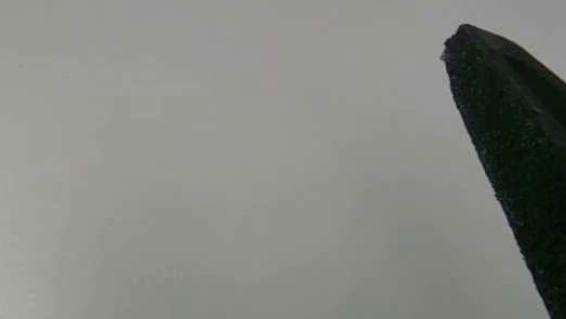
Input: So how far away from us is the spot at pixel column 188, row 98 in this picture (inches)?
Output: Approximately 11.8 in
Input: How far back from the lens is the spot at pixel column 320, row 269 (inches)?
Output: Approximately 9.9 in
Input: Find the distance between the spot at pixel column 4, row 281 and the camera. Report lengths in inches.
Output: Approximately 9.2 in
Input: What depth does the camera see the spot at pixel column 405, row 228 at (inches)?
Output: Approximately 10.4 in
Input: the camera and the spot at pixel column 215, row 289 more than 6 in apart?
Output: Yep
